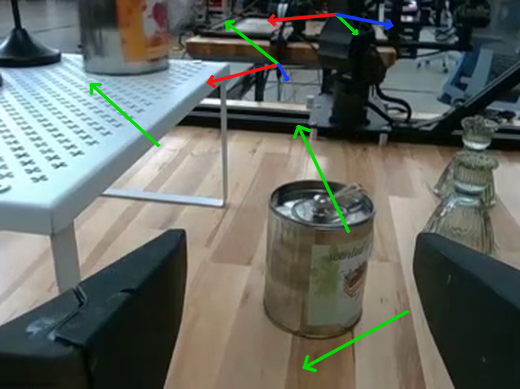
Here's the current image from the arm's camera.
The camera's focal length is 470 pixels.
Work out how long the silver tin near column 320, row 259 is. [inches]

around 4.4 inches

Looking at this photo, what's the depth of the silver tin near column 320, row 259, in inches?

around 12.1 inches

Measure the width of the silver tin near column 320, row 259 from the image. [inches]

around 2.8 inches

